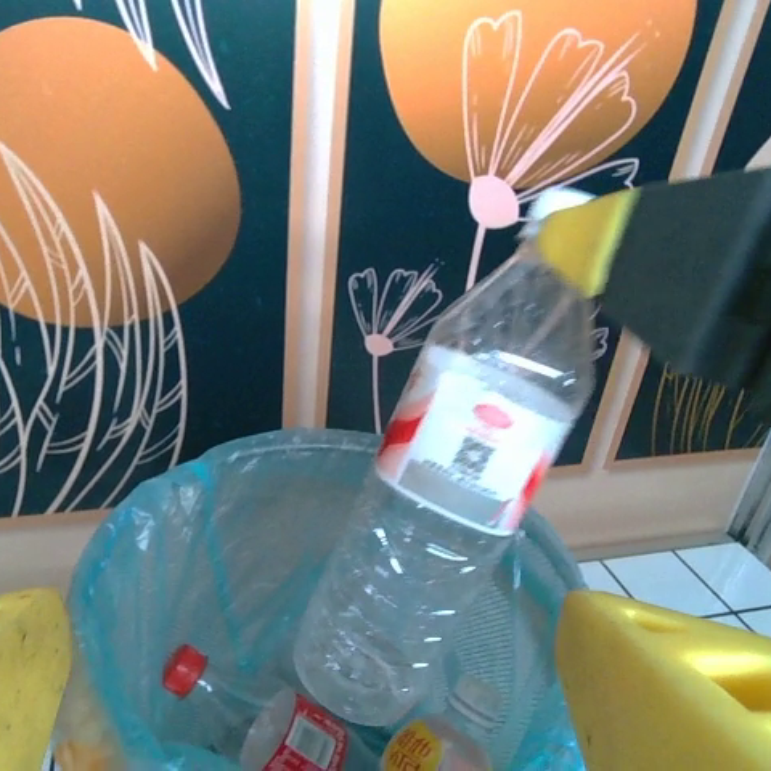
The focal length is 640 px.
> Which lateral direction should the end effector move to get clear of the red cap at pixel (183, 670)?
right
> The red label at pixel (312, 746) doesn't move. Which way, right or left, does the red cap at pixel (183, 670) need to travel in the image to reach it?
right
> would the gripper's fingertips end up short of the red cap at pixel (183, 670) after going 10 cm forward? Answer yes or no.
Yes.
